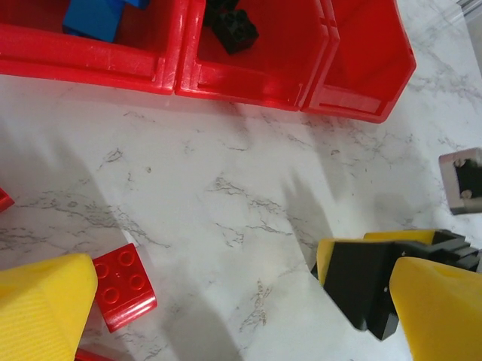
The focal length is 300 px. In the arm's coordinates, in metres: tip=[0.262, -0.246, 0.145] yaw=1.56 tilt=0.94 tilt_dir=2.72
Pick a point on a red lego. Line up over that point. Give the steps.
Red lego: pixel (124, 296)
Where the gripper would land: (152, 272)
Error right in the image ≈ -0.020 m
Error up in the image ≈ -0.015 m
Image right, in the arm's axes = (cos(yaw), sin(yaw)) = (cos(1.56), sin(1.56)) = (0.011, 1.000)
Image up, in the arm's axes = (-sin(yaw), cos(yaw)) = (-1.000, 0.011)
Move = error right * image right + error up * image up = -0.020 * (0.011, 1.000) + (-0.015) * (-1.000, 0.011) = (0.015, -0.020) m
Target = tip + move = (0.262, -0.246) + (0.015, -0.020) = (0.277, -0.266) m
Distance to move = sqrt(0.015^2 + (-0.020)^2) = 0.025 m
Already lined up (within 0.02 m)? 0.025 >= 0.02, so no
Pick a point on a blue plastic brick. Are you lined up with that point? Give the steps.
Blue plastic brick: pixel (94, 19)
Where the gripper would land: (152, 272)
Error right in the image ≈ -0.065 m
Error up in the image ≈ 0.166 m
Image right, in the arm's axes = (cos(yaw), sin(yaw)) = (cos(1.56), sin(1.56)) = (0.011, 1.000)
Image up, in the arm's axes = (-sin(yaw), cos(yaw)) = (-1.000, 0.011)
Move = error right * image right + error up * image up = -0.065 * (0.011, 1.000) + 0.166 * (-1.000, 0.011) = (-0.167, -0.063) m
Target = tip + move = (0.262, -0.246) + (-0.167, -0.063) = (0.095, -0.309) m
Distance to move = sqrt((-0.167)^2 + (-0.063)^2) = 0.178 m
Lined up (within 0.02 m)? 0.178 >= 0.02, so no
